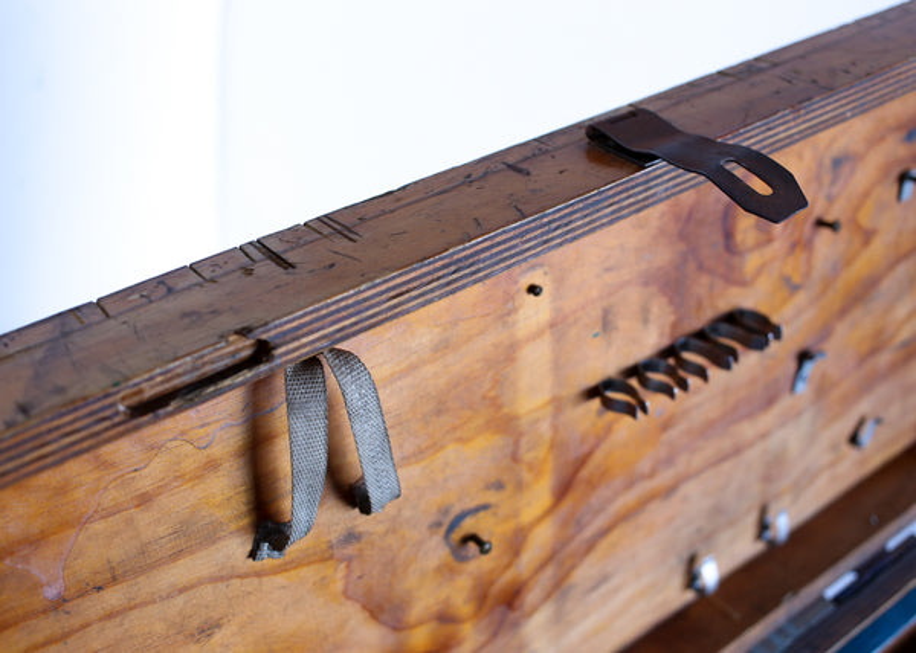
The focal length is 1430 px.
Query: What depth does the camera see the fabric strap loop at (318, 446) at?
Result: About 0.526 meters.
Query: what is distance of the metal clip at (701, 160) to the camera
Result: The metal clip at (701, 160) sits about 0.570 meters away.
